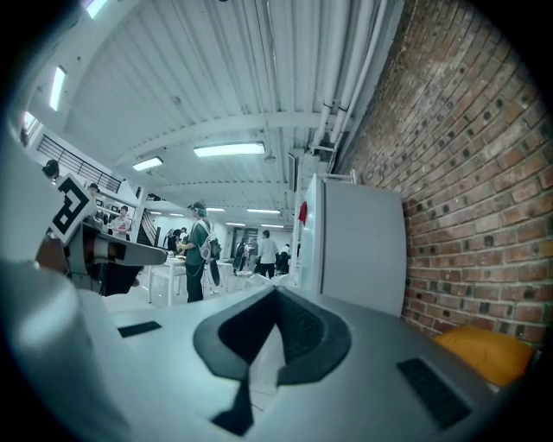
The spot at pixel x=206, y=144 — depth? 81.4 inches.
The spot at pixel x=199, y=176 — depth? 123.6 inches.
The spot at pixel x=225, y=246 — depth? 158.6 inches.
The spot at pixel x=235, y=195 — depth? 149.2 inches.
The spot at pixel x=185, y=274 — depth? 67.7 inches.
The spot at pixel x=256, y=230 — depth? 161.2 inches.
